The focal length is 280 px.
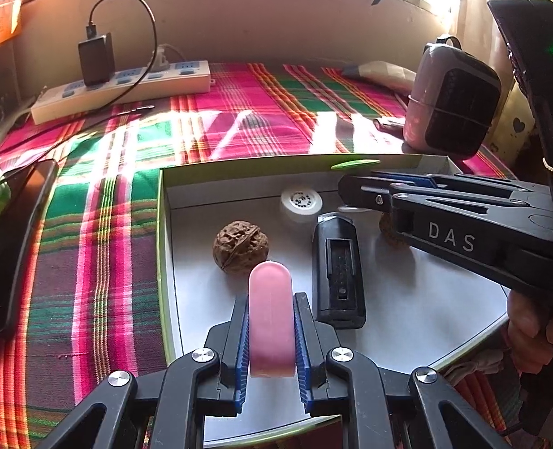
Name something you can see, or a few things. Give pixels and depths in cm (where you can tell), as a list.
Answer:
- dark phone (2, 249)
- pink oblong case (271, 321): 10.2 cm
- walnut (240, 246): 13.7 cm
- white round cap (301, 201): 17.0 cm
- black charger (97, 59): 24.6 cm

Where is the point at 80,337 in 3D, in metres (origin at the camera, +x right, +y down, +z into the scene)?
(-0.104, 0.060, 0.111)

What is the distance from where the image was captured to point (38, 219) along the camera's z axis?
153 mm

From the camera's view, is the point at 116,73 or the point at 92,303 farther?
the point at 116,73

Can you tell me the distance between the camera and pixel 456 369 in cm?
11.6

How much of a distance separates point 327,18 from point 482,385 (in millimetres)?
580

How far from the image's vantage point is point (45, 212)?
15.9 centimetres

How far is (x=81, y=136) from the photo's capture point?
0.749 ft

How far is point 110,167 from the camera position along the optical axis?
0.199 meters

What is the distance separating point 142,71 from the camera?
301 millimetres

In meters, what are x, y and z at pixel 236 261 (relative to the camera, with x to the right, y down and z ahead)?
(-0.020, 0.018, 0.136)

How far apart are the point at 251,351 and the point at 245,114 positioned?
9.56 inches

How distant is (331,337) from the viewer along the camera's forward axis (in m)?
0.089

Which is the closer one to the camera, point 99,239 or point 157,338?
point 157,338

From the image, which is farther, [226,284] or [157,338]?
[226,284]

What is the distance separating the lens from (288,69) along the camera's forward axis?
423mm

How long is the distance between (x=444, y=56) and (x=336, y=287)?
252 mm

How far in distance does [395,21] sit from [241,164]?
0.560 m
